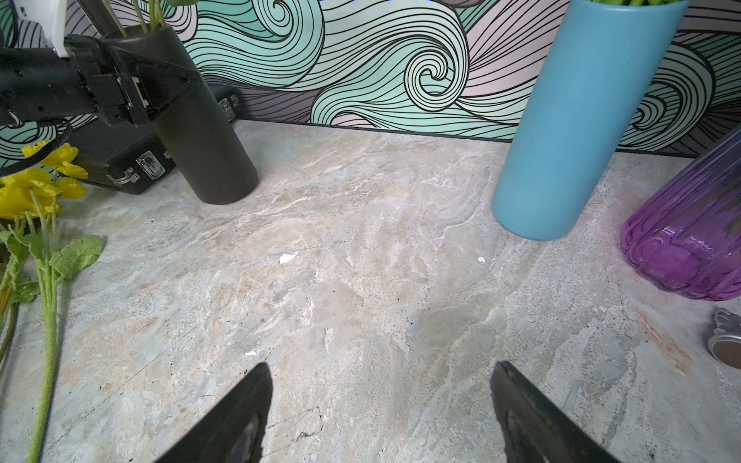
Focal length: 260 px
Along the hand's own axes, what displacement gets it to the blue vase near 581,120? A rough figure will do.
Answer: Right by 18 cm, up by 7 cm and forward by 19 cm
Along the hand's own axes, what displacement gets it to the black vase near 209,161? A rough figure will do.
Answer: Left by 24 cm, up by 0 cm and forward by 31 cm
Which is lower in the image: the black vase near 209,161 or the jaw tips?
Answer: The jaw tips
